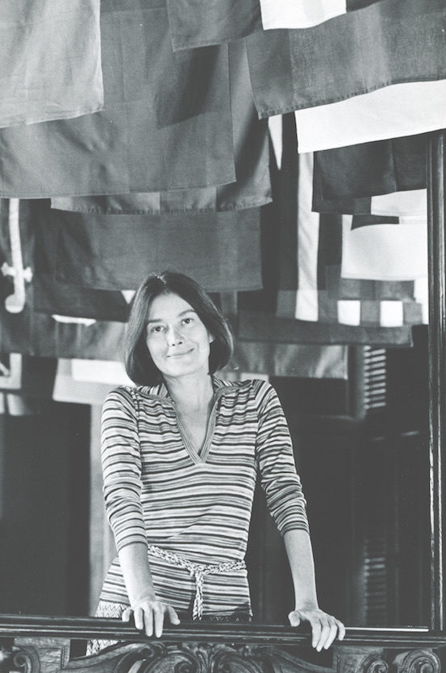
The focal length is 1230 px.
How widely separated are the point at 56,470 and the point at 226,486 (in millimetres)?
4539

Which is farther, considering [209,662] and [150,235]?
[150,235]

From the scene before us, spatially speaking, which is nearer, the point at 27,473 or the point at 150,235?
the point at 150,235

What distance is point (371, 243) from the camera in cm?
756

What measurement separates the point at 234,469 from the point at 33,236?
10.8 ft

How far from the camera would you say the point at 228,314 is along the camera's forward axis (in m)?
8.07

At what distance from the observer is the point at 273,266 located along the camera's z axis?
25.7ft

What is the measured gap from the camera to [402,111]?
17.3 ft

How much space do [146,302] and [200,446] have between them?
0.70 metres

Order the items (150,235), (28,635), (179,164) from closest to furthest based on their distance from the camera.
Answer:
(28,635), (179,164), (150,235)

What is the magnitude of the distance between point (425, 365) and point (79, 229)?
8.71 feet

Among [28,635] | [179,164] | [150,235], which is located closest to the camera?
[28,635]

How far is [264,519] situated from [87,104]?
14.7 ft

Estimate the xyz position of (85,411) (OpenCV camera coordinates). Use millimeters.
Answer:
(-1043, 569, 9324)

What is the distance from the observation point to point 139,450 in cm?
500

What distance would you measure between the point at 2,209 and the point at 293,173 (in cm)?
188

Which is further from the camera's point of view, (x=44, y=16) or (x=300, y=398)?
(x=300, y=398)

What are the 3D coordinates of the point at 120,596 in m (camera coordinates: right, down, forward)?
(-0.41, 1.03, 4.86)

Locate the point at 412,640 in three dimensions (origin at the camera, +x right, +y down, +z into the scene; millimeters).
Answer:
(731, 1176, 4758)

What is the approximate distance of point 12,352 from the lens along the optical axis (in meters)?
8.32

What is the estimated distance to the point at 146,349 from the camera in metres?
5.31

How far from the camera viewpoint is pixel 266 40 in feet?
17.1

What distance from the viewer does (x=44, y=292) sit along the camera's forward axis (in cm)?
786
